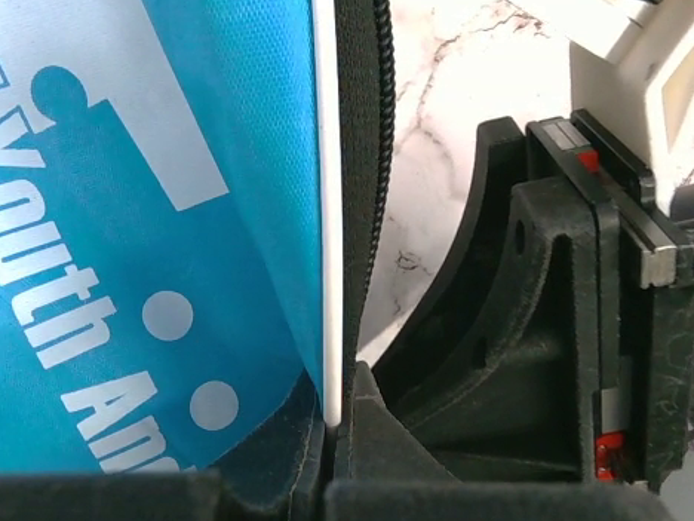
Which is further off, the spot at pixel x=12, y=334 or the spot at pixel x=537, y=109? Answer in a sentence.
From the camera's viewpoint, the farther of the spot at pixel x=12, y=334 and the spot at pixel x=537, y=109 is the spot at pixel x=537, y=109.

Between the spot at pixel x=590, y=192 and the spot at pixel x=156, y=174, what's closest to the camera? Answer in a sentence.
Looking at the spot at pixel x=590, y=192 and the spot at pixel x=156, y=174, what sits nearer the lens is the spot at pixel x=590, y=192.

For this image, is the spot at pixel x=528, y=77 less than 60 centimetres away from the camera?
Yes

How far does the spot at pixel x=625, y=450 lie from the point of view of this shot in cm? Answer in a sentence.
In this image, the depth of the spot at pixel x=625, y=450 is roughly 15.4 centimetres.

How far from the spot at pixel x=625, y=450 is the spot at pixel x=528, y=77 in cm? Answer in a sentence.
The direct distance between the spot at pixel x=528, y=77 and the spot at pixel x=625, y=450 works out to 19.6 centimetres.

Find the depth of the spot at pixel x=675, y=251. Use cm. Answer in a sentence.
Measured from the camera, the spot at pixel x=675, y=251 is 10.9 centimetres away.

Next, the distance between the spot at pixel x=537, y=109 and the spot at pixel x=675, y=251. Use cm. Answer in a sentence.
Measured point to point, the spot at pixel x=537, y=109 and the spot at pixel x=675, y=251 are 20.3 centimetres apart.

